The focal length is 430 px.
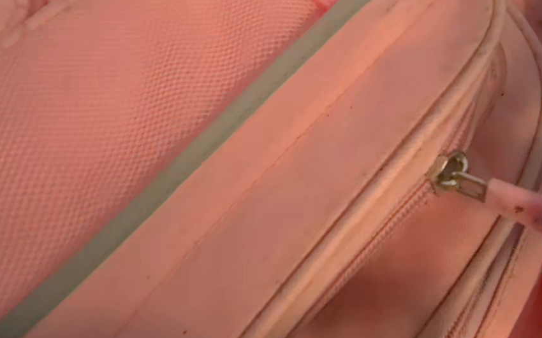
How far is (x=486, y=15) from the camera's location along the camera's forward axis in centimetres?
13.0

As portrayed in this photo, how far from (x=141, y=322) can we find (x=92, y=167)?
0.04 metres

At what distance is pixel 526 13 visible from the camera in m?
0.16

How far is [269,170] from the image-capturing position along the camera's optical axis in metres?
0.13

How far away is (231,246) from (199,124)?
0.120 ft

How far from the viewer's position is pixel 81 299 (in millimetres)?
136

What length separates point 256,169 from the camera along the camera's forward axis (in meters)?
0.13

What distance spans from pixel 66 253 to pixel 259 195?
0.179 ft

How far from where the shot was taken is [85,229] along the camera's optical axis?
14.2 cm

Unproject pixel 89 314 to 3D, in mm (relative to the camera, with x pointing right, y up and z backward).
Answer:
(-45, -35, -135)

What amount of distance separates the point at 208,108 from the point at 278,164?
29 millimetres

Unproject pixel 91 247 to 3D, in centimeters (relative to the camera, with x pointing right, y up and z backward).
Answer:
(-4.7, -1.9, -13.8)

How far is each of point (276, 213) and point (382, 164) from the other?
0.03 m

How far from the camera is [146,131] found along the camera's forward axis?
0.472 feet

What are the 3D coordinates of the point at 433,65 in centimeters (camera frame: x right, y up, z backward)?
(5.3, 3.1, -12.9)

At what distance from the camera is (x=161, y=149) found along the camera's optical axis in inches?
5.59

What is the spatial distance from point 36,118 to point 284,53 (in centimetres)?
7.6

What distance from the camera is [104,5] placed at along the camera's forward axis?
0.16m
